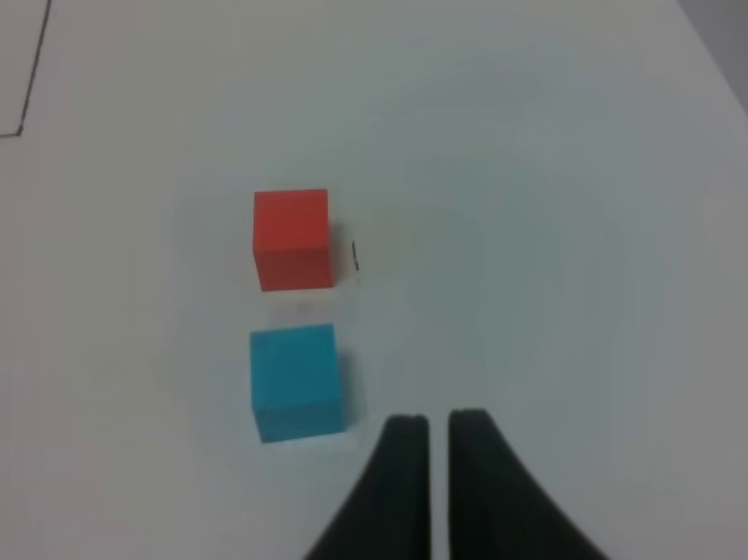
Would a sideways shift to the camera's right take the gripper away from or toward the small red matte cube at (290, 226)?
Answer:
away from
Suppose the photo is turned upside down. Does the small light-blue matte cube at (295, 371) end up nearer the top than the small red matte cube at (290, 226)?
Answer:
yes
